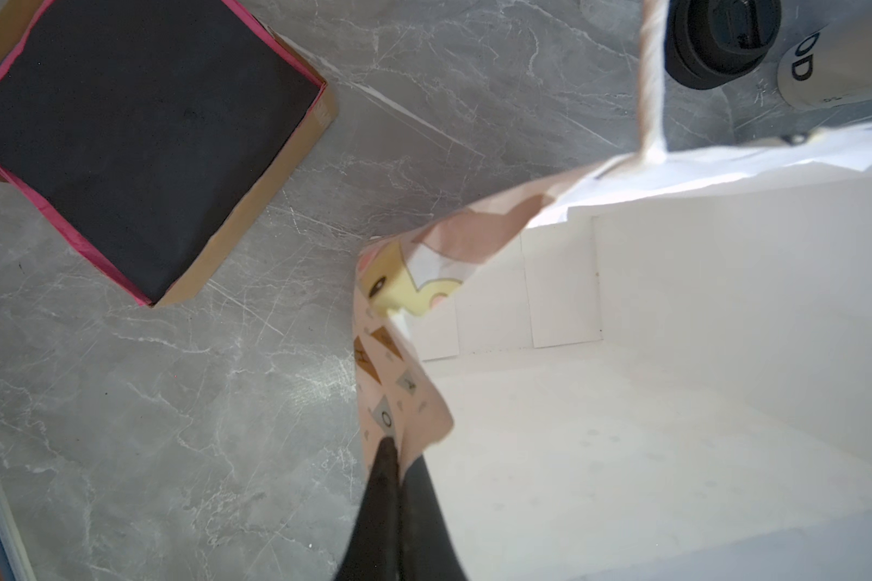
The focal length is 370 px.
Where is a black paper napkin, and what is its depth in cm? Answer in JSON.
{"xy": [134, 110], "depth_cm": 27.7}
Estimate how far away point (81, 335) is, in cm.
32.0
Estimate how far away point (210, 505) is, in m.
0.331
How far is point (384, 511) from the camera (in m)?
0.069
